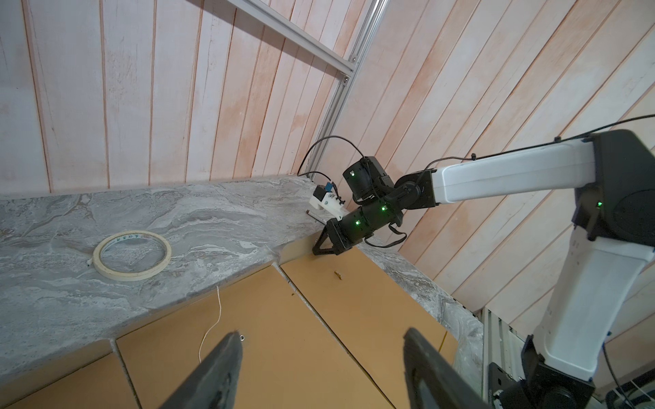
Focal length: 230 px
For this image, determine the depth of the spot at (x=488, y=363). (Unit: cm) The estimated depth of the spot at (x=488, y=363) from the camera is 49.1 cm.
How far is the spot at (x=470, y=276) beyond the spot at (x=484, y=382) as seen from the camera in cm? Subtracting the depth of the spot at (x=484, y=382) from that of the spot at (x=470, y=276) gives 23.8 cm.
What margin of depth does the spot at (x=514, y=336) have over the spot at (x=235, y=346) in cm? The spot at (x=514, y=336) is farther from the camera than the spot at (x=235, y=346) by 52.3 cm.
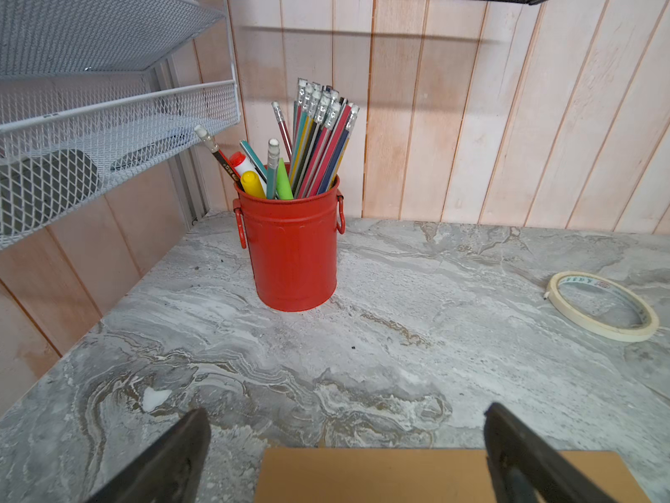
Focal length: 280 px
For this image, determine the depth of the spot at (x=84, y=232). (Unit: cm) The estimated depth of the spot at (x=84, y=232) from the camera is 31.0 cm.
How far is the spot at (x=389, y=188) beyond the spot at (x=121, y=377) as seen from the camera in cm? Subtracting the depth of the spot at (x=121, y=377) from that of the spot at (x=389, y=188) gives 21.2 cm.
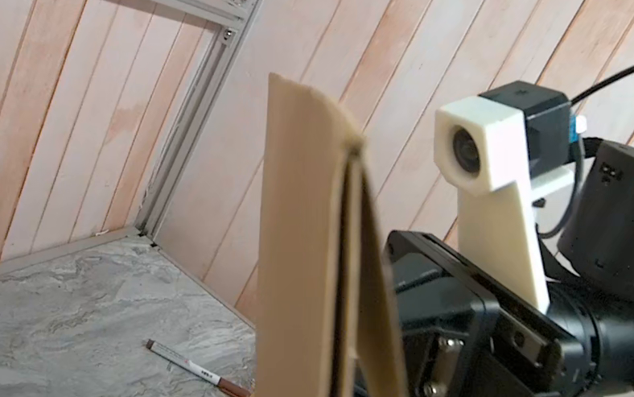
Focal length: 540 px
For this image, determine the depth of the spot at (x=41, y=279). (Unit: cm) The estimated depth of the spot at (x=41, y=279) from the camera is 67.7 cm.
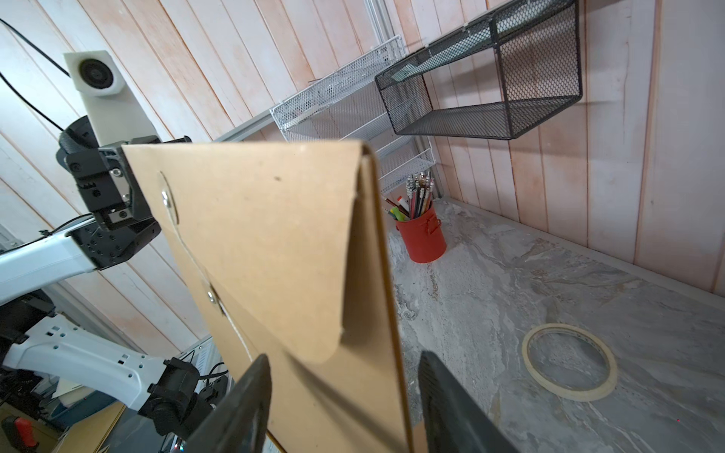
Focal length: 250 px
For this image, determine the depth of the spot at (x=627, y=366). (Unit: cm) The estimated depth of the spot at (x=627, y=366) from the camera is 29.5 cm.
